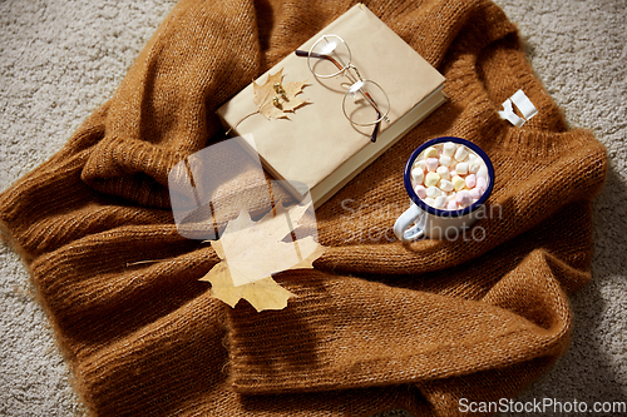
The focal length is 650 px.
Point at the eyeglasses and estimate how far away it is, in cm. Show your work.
Location: (359, 89)
Opposite edges: (316, 41), (380, 124)
Size in pixels = √((380 − 316)² + (124 − 41)²) = 105 px
Actual size ≈ 11.8 cm
Depth = focal length × actual size ÷ size in pixels = 650 × 11.8 ÷ 105 = 73.0 cm
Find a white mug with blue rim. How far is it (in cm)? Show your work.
Location: (434, 216)
Opposite edges: (410, 241), (480, 148)
Size in pixels = √((480 − 410)² + (241 − 148)²) = 116 px
Actual size ≈ 12.1 cm
Depth = focal length × actual size ÷ size in pixels = 650 × 12.1 ÷ 116 = 67.8 cm
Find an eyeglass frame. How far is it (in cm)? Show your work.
Location: (351, 79)
Opposite edges: (314, 43), (388, 122)
Size in pixels = √((388 − 314)² + (122 − 43)²) = 108 px
Actual size ≈ 12.2 cm
Depth = focal length × actual size ÷ size in pixels = 650 × 12.2 ÷ 108 = 73.4 cm
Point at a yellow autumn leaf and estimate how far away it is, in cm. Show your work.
Location: (260, 257)
Opposite edges: (216, 297), (309, 207)
Size in pixels = √((309 − 216)² + (297 − 207)²) = 129 px
Actual size ≈ 13.9 cm
Depth = focal length × actual size ÷ size in pixels = 650 × 13.9 ÷ 129 = 70.0 cm
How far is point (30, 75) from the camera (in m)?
0.84
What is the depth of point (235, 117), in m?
0.74
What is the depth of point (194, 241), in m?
0.73
